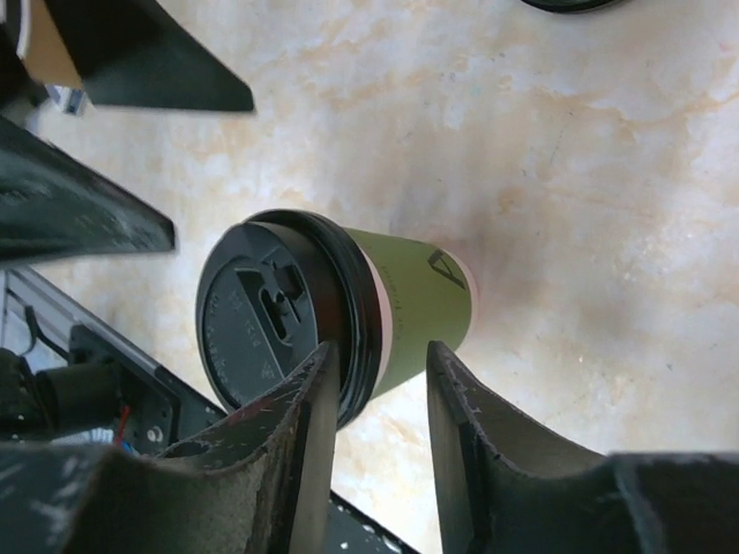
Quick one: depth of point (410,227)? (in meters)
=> About 0.284 meters.
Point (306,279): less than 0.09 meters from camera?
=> No.
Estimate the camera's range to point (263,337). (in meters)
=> The camera is 0.174 meters from point (263,337).
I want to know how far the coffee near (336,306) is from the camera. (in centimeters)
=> Looks like 16.2 centimeters.
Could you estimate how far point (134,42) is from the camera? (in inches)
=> Maybe 8.1 inches.
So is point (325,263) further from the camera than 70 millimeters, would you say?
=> Yes.
